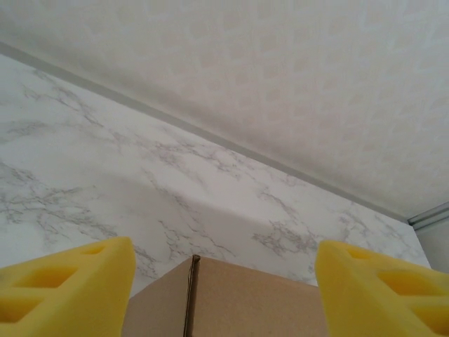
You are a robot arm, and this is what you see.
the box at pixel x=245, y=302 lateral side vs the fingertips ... Right.
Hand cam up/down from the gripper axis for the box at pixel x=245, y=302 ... Down.
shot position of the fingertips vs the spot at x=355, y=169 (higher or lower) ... Lower.
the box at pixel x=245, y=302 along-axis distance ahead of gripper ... 4.8 centimeters.
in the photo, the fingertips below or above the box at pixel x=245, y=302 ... Above.
